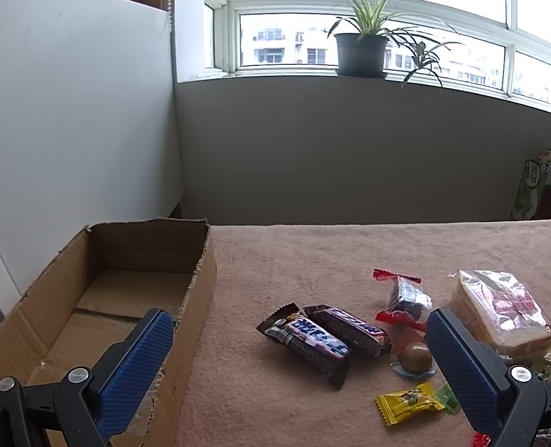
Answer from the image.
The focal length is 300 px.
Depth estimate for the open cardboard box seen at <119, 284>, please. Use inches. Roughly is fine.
12 in
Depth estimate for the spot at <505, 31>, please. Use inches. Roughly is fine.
42 in
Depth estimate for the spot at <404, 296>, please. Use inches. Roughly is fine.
9 in
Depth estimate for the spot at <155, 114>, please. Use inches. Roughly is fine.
25 in
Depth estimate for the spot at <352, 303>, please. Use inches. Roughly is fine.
11 in
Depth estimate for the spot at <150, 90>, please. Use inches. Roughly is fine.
23 in
